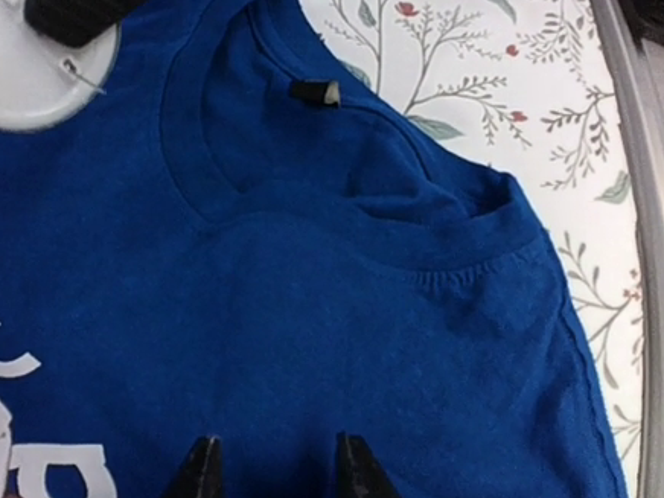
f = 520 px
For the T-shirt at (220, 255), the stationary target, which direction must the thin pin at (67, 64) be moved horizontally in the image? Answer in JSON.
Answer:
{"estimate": "right"}
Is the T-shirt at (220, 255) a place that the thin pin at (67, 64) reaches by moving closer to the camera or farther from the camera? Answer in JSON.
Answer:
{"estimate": "farther"}
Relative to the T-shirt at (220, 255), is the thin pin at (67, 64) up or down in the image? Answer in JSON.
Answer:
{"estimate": "up"}
